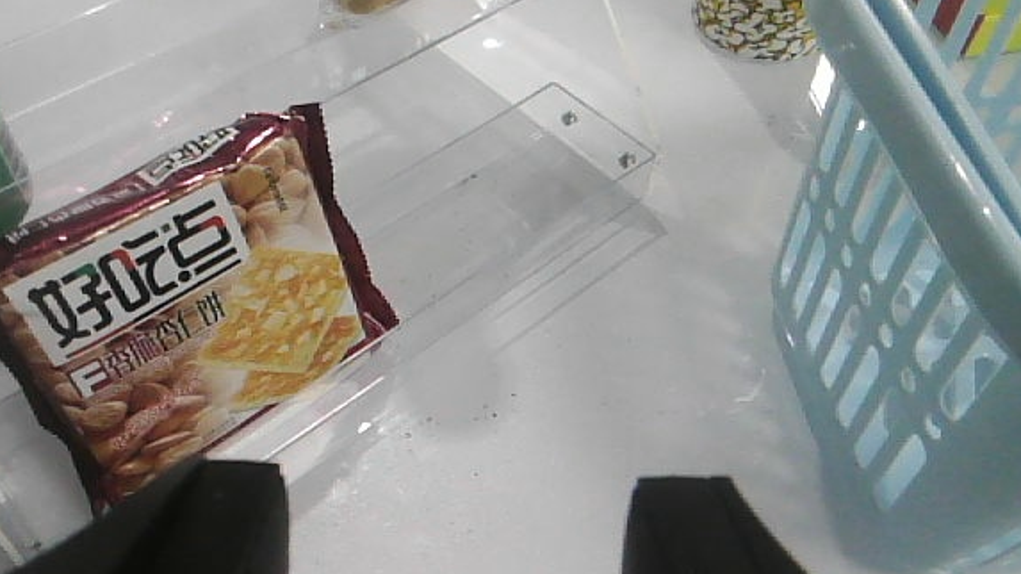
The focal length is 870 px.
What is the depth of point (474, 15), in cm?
41.7
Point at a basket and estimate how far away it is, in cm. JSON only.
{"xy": [906, 275], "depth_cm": 29.2}
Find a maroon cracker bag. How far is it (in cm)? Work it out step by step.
Position in the image: (180, 298)
Edges: (25, 387), (344, 217)
Apparent span = √((344 - 25)² + (387 - 217)²) = 361 px
Physical span ≈ 13.5 cm
Depth = focal length × physical span / apparent span = 870 × 13.5 / 361 = 32.5 cm
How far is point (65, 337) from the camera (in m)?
0.30
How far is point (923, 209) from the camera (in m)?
0.25
